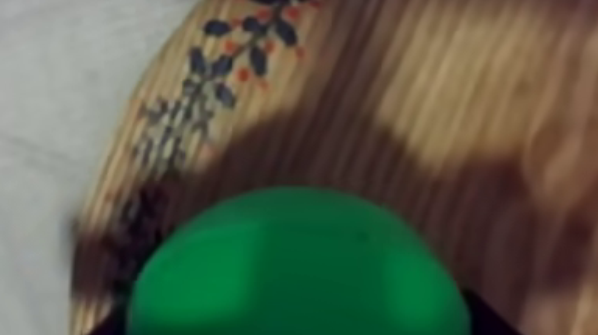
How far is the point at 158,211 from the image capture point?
0.168 meters

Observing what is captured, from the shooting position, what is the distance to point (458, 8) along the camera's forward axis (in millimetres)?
160

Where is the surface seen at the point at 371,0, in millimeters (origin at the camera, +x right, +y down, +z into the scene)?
(20, -46, 161)

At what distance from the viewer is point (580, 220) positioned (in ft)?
0.548

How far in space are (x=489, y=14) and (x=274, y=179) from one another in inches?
2.99

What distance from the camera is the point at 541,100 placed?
16.3 centimetres

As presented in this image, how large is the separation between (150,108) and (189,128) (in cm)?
1.2

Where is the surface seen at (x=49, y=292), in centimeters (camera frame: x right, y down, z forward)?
(-8.1, 4.0, 18.1)

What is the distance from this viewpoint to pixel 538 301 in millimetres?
170

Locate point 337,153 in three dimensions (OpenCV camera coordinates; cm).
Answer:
(1.0, -0.4, 16.7)

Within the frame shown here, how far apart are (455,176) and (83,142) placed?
110 mm

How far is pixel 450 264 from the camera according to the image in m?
0.171

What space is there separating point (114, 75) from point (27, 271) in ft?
0.229

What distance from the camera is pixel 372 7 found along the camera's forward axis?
0.161 metres

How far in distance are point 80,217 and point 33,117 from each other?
34 millimetres

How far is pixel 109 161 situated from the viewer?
166mm

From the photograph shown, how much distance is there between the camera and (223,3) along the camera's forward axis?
160 millimetres

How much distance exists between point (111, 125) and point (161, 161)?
0.021 meters
